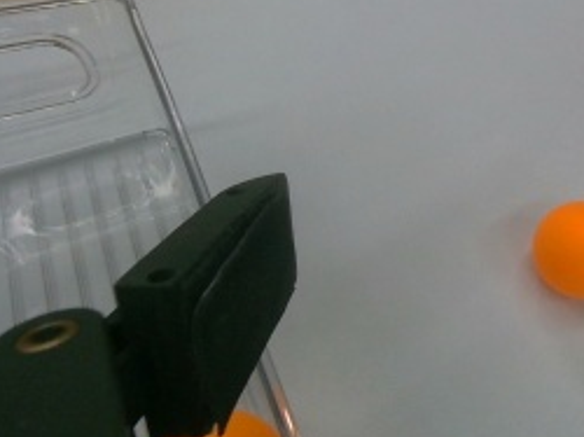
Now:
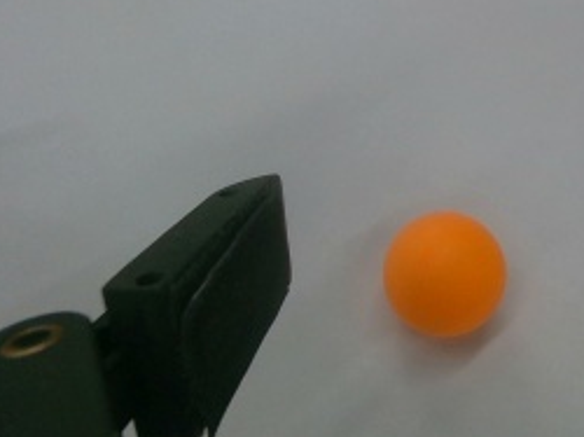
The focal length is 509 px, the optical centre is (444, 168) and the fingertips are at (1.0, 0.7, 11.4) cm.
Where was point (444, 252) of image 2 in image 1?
[581, 233]
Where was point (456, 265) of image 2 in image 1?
out of view
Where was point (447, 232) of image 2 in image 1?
out of view
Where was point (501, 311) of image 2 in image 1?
out of view
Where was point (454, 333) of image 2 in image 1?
out of view
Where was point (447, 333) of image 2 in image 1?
[581, 296]
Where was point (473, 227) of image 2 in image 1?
out of view
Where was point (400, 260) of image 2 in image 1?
[546, 237]
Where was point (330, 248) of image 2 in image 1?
[482, 225]
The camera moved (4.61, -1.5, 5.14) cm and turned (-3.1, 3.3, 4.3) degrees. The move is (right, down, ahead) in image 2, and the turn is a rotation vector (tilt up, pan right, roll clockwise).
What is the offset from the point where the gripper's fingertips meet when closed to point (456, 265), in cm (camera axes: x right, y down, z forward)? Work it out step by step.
In image 1: out of view, so can't triangulate
Depth by eye: about 15.2 cm
Right of the camera = (x - centre x) * depth / focal length = (456 - 444) * 15.2 / 509 = 0.4 cm
Down from the camera = (y - centre y) * depth / focal length = (265 - 168) * 15.2 / 509 = 2.9 cm
Offset = (right, down, depth) - fingertips = (0.4, 2.9, 15.2) - (1.0, 0.7, 11.4) = (-0.6, 2.2, 3.8) cm
If I closed now, would that point be between the fingertips? no
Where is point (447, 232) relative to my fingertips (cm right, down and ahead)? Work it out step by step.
In image 1: out of view, so can't triangulate
Depth by eye: about 15.7 cm
Right of the camera = (x - centre x) * depth / focal length = (447 - 444) * 15.7 / 509 = 0.1 cm
Down from the camera = (y - centre y) * depth / focal length = (232 - 168) * 15.7 / 509 = 2.0 cm
Offset = (right, down, depth) - fingertips = (0.1, 2.0, 15.7) - (1.0, 0.7, 11.4) = (-0.9, 1.3, 4.3) cm
If I closed now, would that point be between the fingertips? no
